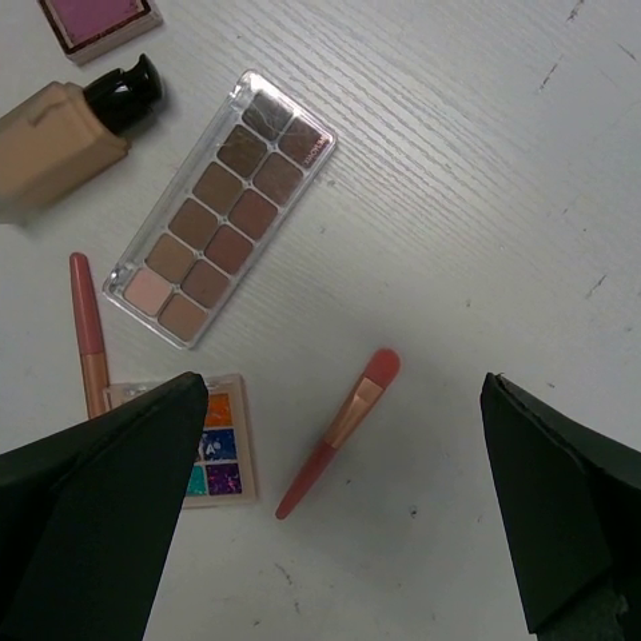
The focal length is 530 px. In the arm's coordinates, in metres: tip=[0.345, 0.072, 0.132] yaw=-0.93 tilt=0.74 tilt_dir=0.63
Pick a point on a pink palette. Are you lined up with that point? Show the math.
Pink palette: at (90, 27)
Going straight down, the gripper lands at: (351, 326)
Offset right in the image ≈ -0.119 m
Offset up in the image ≈ 0.138 m
Image right, in the arm's axes = (cos(yaw), sin(yaw)) = (cos(-0.93), sin(-0.93)) = (0.598, -0.802)
Image up, in the arm's axes = (-sin(yaw), cos(yaw)) = (0.802, 0.598)
Move = offset right · image right + offset up · image up = -0.119 · (0.598, -0.802) + 0.138 · (0.802, 0.598) = (0.040, 0.178) m
Target = tip + move = (0.345, 0.072) + (0.040, 0.178) = (0.385, 0.250) m
Length of the move = √(0.040² + 0.178²) = 0.182 m
Lined up (within 0.02 m)? 0.182 ≥ 0.02, so no
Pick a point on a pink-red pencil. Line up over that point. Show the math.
Pink-red pencil: at (383, 367)
Going straight down, the gripper lands at: (351, 326)
Offset right in the image ≈ 0.017 m
Offset up in the image ≈ -0.021 m
Image right, in the arm's axes = (cos(yaw), sin(yaw)) = (cos(-0.93), sin(-0.93)) = (0.598, -0.802)
Image up, in the arm's axes = (-sin(yaw), cos(yaw)) = (0.802, 0.598)
Move = offset right · image right + offset up · image up = 0.017 · (0.598, -0.802) + (-0.021) · (0.802, 0.598) = (-0.007, -0.026) m
Target = tip + move = (0.345, 0.072) + (-0.007, -0.026) = (0.338, 0.046) m
Length of the move = √((-0.007)² + (-0.026)²) = 0.027 m
Lined up to begin with (within 0.02 m)? 0.027 ≥ 0.02, so no
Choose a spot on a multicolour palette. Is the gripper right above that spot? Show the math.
Multicolour palette: at (223, 470)
Going straight down, the gripper lands at: (351, 326)
Offset right in the image ≈ -0.069 m
Offset up in the image ≈ -0.079 m
Image right, in the arm's axes = (cos(yaw), sin(yaw)) = (cos(-0.93), sin(-0.93)) = (0.598, -0.802)
Image up, in the arm's axes = (-sin(yaw), cos(yaw)) = (0.802, 0.598)
Move = offset right · image right + offset up · image up = -0.069 · (0.598, -0.802) + (-0.079) · (0.802, 0.598) = (-0.105, 0.008) m
Target = tip + move = (0.345, 0.072) + (-0.105, 0.008) = (0.240, 0.080) m
Length of the move = √((-0.105)² + 0.008²) = 0.105 m
Lined up (within 0.02 m)? 0.105 ≥ 0.02, so no
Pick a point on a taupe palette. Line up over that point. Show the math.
Taupe palette: at (241, 180)
Going straight down, the gripper lands at: (351, 326)
Offset right in the image ≈ -0.054 m
Offset up in the image ≈ 0.071 m
Image right, in the arm's axes = (cos(yaw), sin(yaw)) = (cos(-0.93), sin(-0.93)) = (0.598, -0.802)
Image up, in the arm's axes = (-sin(yaw), cos(yaw)) = (0.802, 0.598)
Move = offset right · image right + offset up · image up = -0.054 · (0.598, -0.802) + 0.071 · (0.802, 0.598) = (0.025, 0.086) m
Target = tip + move = (0.345, 0.072) + (0.025, 0.086) = (0.370, 0.158) m
Length of the move = √(0.025² + 0.086²) = 0.090 m
Lined up to begin with (within 0.02 m)? 0.090 ≥ 0.02, so no
